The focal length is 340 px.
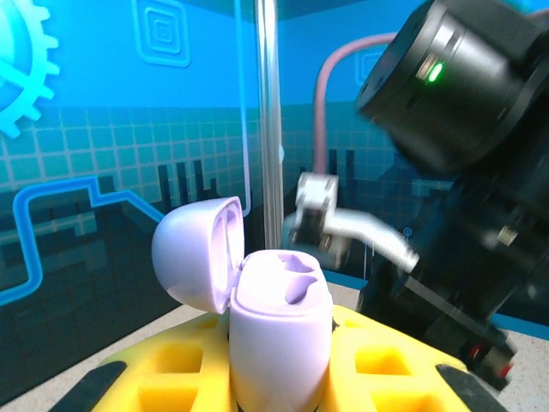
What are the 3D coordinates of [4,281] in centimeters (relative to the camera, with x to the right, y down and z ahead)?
(-36.7, 10.4, 45.0)

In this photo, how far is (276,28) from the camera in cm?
79.0

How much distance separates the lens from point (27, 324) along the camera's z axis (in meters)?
0.475

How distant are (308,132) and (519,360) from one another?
58.6 cm

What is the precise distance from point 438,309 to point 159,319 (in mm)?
611

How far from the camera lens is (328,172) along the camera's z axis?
0.794m

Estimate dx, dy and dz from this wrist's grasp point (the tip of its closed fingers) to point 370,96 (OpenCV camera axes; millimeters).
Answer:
(44, -86, 65)

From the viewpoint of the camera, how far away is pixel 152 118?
1.991 feet

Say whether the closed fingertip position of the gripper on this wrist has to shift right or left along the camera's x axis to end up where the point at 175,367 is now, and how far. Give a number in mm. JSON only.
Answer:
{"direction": "left", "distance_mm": 21}

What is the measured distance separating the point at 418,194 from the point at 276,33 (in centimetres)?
49.6

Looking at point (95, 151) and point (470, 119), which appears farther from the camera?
point (95, 151)

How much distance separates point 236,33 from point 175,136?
29.0 centimetres

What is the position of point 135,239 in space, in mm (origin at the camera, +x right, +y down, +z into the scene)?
(-252, 61, 601)

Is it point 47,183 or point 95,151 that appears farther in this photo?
point 95,151

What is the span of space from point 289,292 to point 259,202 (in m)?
0.810

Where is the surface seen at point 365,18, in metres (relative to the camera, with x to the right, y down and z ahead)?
(0.185, -0.378, 0.669)

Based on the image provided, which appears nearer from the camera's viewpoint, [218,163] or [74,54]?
[74,54]

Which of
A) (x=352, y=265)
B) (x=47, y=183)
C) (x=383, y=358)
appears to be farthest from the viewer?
(x=352, y=265)

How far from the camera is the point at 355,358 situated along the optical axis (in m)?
0.067

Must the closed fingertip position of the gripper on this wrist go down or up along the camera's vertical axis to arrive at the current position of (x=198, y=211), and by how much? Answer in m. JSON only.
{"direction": "up", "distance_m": 0.033}

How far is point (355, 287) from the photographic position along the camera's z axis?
2.485ft

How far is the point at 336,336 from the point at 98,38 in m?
0.604

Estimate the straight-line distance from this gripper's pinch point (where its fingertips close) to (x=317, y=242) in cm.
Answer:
9.9

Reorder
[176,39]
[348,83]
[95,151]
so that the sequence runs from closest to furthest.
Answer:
[95,151] < [176,39] < [348,83]

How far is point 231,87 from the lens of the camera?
75.4cm

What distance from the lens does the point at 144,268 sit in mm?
623

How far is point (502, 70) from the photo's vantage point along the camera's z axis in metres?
0.143
